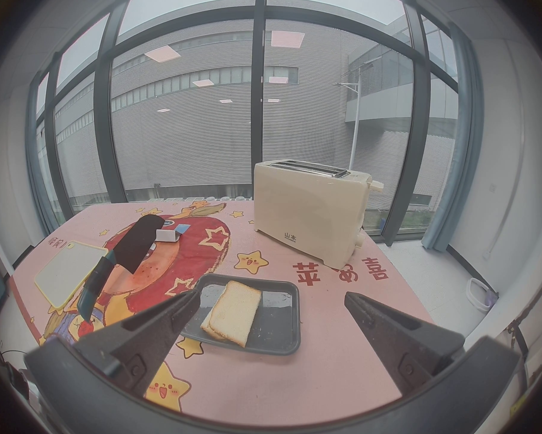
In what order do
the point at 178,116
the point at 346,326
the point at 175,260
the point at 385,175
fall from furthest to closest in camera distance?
the point at 385,175
the point at 178,116
the point at 175,260
the point at 346,326

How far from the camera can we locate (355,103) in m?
0.95

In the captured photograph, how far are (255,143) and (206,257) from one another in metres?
0.94

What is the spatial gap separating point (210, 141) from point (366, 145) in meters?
1.27

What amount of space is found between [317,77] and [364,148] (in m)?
0.68

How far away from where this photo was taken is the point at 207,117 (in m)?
1.03

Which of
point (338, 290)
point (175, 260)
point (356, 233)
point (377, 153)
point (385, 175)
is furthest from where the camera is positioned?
point (385, 175)

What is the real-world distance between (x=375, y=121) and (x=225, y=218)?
1.39 meters

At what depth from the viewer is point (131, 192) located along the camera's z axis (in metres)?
1.29

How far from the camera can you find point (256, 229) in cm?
38.1

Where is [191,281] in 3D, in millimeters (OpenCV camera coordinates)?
(-138, 111, 241)

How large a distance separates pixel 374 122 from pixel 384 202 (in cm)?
78.6

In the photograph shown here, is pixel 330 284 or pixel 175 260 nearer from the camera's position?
pixel 330 284

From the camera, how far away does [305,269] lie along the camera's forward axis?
27.4 centimetres

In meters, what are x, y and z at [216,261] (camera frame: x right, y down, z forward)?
(-0.106, 0.087, 0.288)

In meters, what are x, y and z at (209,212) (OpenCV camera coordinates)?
(-0.194, -0.015, 0.478)

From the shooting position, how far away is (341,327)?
0.17 meters

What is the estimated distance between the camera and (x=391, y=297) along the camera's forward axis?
0.671 ft

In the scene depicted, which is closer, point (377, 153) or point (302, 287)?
point (302, 287)

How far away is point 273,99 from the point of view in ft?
3.11

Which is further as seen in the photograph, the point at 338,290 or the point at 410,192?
the point at 410,192

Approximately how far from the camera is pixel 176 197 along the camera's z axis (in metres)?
1.32

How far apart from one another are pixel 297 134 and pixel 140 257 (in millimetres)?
1173
